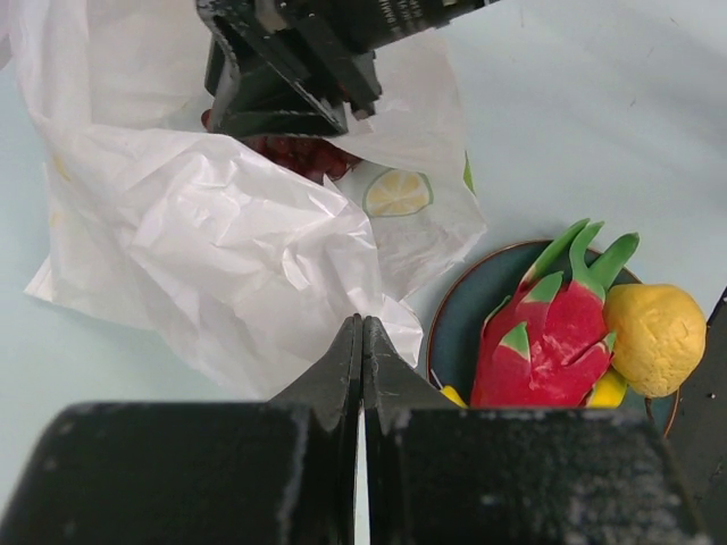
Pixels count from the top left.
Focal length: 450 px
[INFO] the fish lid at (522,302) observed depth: Can't see any fish lid
